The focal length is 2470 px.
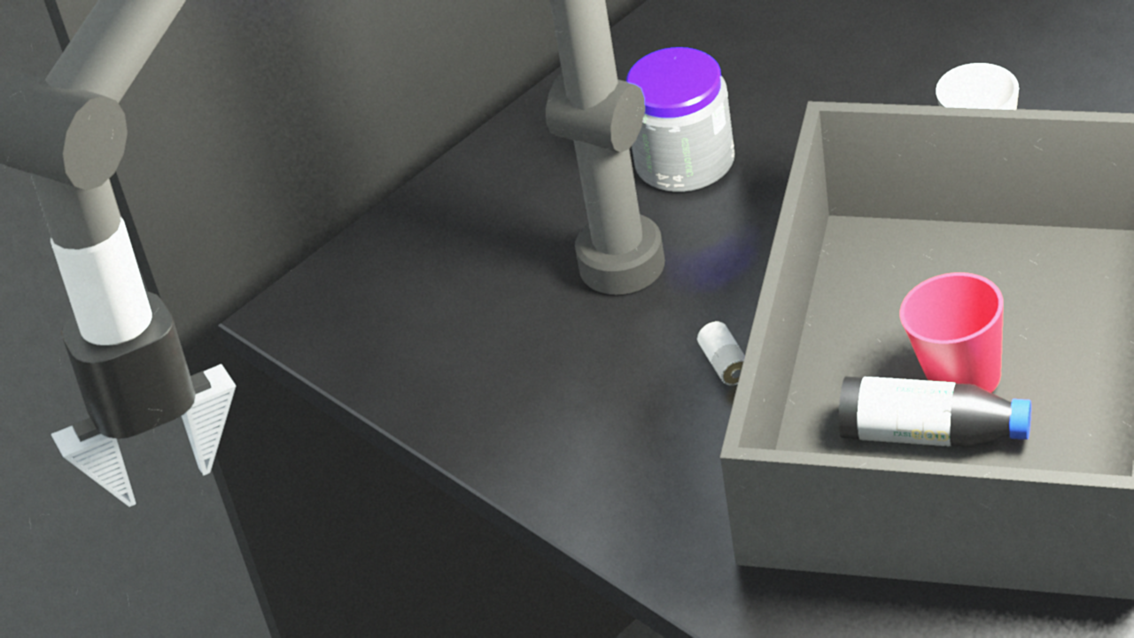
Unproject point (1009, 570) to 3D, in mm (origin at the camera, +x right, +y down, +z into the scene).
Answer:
(321, 182, 1793)

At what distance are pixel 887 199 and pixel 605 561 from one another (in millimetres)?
429

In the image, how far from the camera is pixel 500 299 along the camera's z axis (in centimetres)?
210.6

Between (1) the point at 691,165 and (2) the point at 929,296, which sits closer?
(2) the point at 929,296

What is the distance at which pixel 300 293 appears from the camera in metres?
2.15

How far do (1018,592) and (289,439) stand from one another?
0.83 metres

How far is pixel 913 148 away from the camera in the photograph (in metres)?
2.04

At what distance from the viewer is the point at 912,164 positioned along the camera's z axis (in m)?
2.06

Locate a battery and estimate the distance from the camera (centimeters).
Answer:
(722, 352), 198.7 centimeters

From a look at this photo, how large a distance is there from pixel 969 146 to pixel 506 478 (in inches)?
18.50

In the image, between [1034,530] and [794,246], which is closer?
[1034,530]

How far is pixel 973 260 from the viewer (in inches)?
80.87

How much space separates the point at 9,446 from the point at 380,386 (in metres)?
1.44

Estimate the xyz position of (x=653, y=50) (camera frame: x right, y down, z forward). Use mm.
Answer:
(81, -253, 2322)

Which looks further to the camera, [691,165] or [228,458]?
[228,458]

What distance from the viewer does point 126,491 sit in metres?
1.58

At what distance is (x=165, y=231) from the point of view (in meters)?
2.14

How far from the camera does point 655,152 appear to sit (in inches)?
84.31

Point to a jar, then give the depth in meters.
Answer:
[682,120], 2.113 meters
